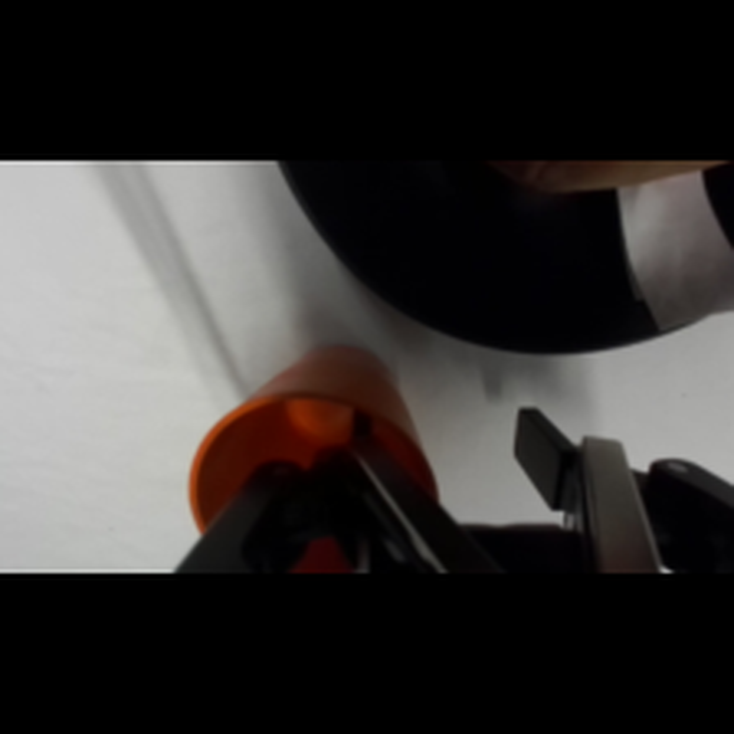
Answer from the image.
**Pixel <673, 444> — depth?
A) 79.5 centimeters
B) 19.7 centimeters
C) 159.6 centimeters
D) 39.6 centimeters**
B)

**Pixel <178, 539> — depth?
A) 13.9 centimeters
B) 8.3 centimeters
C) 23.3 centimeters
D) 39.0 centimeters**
C)

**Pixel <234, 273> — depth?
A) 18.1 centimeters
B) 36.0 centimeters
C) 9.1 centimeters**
A)

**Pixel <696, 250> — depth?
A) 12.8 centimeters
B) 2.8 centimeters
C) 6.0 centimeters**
A)

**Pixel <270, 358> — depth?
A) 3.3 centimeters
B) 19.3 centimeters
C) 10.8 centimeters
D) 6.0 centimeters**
B)

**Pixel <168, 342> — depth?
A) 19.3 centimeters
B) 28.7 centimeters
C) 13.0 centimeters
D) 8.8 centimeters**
A)

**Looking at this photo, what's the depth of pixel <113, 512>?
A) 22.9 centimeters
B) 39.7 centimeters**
A)

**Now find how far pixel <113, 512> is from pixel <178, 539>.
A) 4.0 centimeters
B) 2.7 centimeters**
A)

